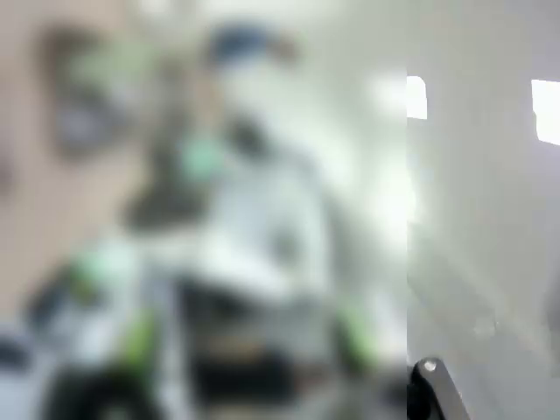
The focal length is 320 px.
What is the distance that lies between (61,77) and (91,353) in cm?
67.2

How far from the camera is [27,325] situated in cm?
49.1

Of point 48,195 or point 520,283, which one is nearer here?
point 48,195

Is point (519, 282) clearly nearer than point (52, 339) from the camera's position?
No

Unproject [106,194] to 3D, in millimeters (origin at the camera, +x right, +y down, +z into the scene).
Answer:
(-400, -52, 687)

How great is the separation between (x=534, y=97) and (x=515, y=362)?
66.55 inches

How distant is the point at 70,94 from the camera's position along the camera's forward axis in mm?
524

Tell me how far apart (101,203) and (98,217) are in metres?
0.037

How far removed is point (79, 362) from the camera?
25.01 inches

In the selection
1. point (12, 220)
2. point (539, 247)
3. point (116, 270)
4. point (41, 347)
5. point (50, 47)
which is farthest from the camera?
point (539, 247)

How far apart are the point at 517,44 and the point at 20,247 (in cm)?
231.4

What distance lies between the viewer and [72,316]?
659 millimetres

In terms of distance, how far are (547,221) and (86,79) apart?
7.107ft

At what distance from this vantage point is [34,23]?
1.227ft

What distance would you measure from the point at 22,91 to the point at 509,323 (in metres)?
2.531

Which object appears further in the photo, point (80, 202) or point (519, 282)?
point (519, 282)

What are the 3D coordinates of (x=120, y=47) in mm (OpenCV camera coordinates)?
(-445, -489, 756)

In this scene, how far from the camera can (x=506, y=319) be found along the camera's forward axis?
1656 mm

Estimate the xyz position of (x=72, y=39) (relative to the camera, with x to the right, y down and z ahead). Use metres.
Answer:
(-0.433, -0.380, 0.509)

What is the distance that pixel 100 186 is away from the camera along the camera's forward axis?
65.6 cm

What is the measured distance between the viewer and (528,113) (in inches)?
53.03

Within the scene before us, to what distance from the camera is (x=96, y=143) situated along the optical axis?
63.8cm

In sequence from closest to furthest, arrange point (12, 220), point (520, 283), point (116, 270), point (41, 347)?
point (12, 220), point (41, 347), point (116, 270), point (520, 283)
